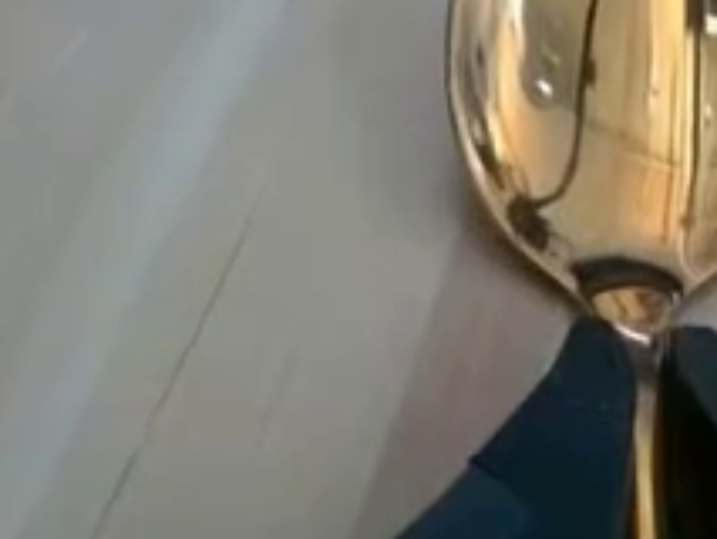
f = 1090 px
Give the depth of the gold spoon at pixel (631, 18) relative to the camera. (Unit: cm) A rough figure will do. 11 cm.
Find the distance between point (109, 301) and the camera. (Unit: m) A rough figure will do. 0.12 m.
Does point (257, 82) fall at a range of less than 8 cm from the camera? No.
